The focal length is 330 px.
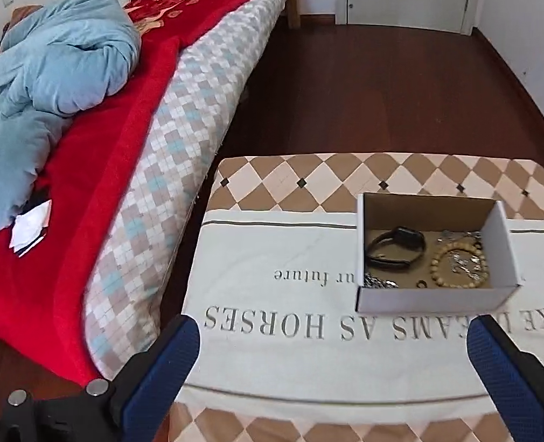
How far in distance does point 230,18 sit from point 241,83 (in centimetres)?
34.5

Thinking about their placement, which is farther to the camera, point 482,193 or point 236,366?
point 482,193

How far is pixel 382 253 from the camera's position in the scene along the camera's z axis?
395mm

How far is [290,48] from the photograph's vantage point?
169.9 cm

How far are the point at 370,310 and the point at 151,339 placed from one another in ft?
0.96

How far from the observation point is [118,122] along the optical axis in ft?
1.89

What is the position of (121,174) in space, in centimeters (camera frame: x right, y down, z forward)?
(-24.9, -7.5, 50.0)

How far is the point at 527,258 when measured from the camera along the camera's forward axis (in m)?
0.35

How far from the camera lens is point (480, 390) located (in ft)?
0.89

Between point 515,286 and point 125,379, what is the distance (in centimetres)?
34.8

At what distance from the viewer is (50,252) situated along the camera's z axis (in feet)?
1.36

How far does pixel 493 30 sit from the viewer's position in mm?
1397

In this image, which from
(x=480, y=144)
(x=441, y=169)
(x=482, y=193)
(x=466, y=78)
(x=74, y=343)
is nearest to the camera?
(x=74, y=343)

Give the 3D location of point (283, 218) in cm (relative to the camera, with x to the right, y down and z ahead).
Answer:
(1.5, -0.4, 45.2)

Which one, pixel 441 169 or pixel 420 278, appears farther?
pixel 441 169

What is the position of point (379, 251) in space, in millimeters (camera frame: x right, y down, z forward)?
(134, 39, 397)

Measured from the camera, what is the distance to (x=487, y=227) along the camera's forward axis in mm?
359

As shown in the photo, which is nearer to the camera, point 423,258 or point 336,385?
point 336,385

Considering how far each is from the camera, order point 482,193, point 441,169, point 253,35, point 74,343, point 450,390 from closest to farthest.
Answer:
point 450,390 < point 74,343 < point 482,193 < point 441,169 < point 253,35

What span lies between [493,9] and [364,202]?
1.94m

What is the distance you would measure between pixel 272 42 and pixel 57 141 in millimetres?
1546

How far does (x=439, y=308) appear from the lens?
324 mm

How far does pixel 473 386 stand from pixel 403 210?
0.23 m
